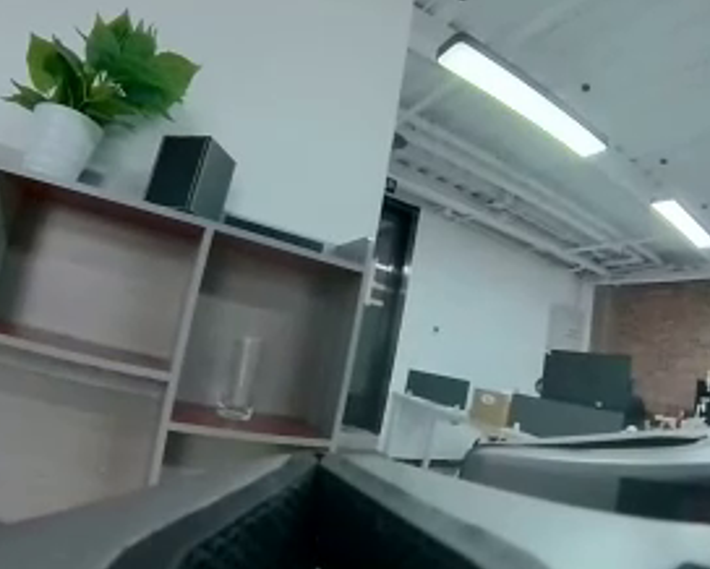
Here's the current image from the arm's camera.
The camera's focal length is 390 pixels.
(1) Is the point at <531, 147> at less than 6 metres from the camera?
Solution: yes
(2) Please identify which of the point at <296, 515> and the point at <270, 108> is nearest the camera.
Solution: the point at <296, 515>
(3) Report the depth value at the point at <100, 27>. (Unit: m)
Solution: around 0.412 metres
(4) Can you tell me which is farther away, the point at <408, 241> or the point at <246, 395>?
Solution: the point at <408, 241>
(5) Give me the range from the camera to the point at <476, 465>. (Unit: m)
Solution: around 0.138 metres
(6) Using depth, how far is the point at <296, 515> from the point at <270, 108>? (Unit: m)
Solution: around 0.724 metres
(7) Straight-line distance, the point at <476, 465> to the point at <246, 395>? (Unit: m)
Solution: around 0.510 metres
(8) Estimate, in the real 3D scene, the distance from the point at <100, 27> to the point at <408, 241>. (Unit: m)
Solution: around 3.600 metres
